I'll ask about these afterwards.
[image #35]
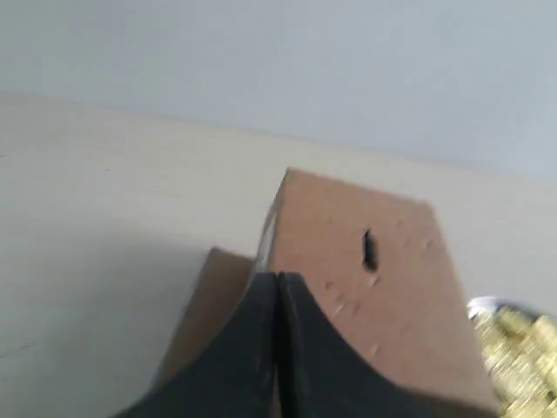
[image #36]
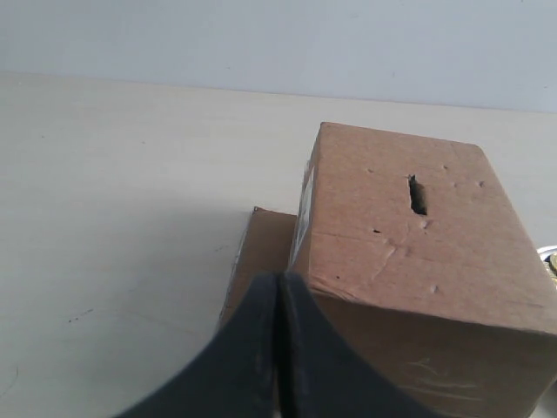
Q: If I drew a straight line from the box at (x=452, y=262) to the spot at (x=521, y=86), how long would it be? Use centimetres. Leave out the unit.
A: 55.1
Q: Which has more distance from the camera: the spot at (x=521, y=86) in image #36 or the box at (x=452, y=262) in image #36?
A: spot at (x=521, y=86) in image #36
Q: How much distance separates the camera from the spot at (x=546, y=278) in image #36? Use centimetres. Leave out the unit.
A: 23.6
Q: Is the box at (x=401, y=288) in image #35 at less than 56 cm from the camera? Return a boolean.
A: true
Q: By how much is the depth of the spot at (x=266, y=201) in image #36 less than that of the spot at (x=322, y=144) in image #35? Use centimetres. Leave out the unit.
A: 26.1
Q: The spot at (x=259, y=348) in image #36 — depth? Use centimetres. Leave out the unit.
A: 7.8
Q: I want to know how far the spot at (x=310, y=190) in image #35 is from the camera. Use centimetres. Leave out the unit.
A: 35.2
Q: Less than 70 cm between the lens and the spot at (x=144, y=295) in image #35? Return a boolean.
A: true
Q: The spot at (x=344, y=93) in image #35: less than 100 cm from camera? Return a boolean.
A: true
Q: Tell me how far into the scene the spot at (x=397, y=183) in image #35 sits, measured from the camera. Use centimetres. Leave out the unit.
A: 64.6
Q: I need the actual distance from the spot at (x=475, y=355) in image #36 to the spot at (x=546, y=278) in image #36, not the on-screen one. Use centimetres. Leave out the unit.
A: 6.2
